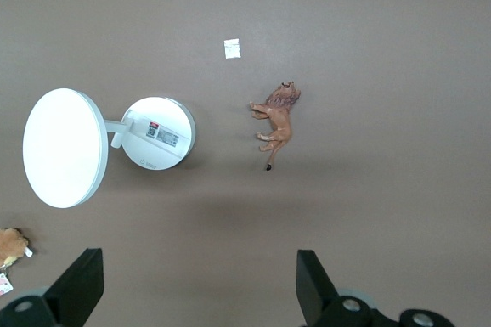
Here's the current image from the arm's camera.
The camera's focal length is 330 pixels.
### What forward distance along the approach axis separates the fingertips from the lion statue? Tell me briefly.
36.2 centimeters along the approach axis.

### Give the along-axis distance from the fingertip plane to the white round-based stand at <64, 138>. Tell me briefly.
Approximately 15.7 centimeters.

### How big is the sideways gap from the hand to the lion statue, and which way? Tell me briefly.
Something like 10.2 centimeters right.

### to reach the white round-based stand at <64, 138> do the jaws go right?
no

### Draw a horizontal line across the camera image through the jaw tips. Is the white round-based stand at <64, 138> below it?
No.

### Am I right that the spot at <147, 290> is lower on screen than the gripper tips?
Yes.

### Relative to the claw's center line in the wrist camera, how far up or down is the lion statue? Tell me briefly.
I'd say 8.0 centimeters up.

